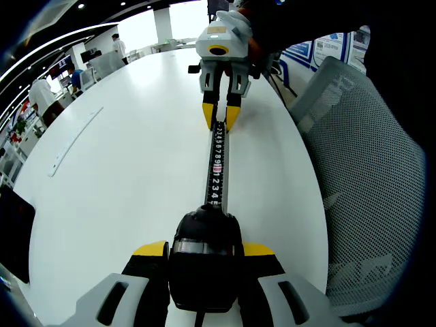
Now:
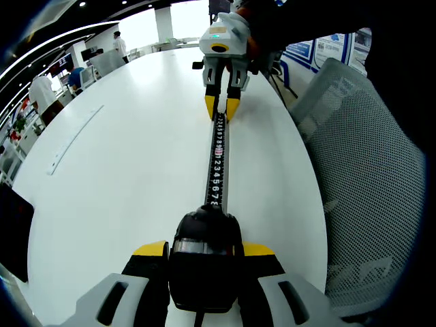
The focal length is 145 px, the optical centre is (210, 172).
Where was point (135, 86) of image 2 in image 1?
[135, 87]
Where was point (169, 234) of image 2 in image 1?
[169, 234]
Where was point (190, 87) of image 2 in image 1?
[190, 88]
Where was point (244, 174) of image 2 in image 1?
[244, 173]
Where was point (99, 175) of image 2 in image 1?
[100, 176]
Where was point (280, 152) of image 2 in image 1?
[280, 152]
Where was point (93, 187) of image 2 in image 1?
[94, 188]
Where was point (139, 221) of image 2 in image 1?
[139, 222]
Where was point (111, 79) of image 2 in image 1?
[111, 80]
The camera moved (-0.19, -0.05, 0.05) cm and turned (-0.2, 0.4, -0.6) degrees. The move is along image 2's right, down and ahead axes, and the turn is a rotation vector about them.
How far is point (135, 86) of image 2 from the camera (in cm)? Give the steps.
In image 1: (135, 87)
Lens distortion: too large to triangulate
Depth by eye ~ 45.3 cm
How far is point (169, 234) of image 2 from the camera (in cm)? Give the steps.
In image 1: (169, 234)
Lens distortion: too large to triangulate
Depth by eye ~ 15.6 cm
